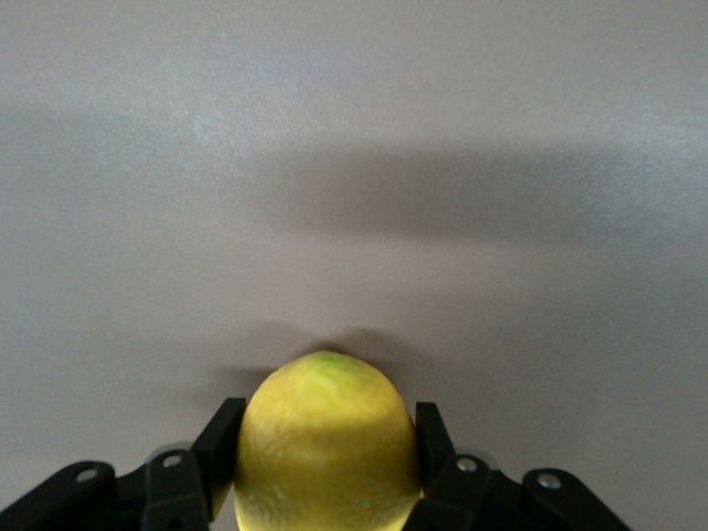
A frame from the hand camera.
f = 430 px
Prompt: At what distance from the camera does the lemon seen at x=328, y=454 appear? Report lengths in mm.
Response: That's 121 millimeters.

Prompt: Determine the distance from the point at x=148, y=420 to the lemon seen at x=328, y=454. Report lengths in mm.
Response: Around 94 millimeters, point to point.

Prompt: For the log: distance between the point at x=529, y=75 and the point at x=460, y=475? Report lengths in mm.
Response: Estimated: 124 millimeters.

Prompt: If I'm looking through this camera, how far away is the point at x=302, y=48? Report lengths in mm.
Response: Maybe 139 millimeters.

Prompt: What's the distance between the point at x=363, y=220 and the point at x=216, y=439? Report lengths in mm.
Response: ~86 millimeters

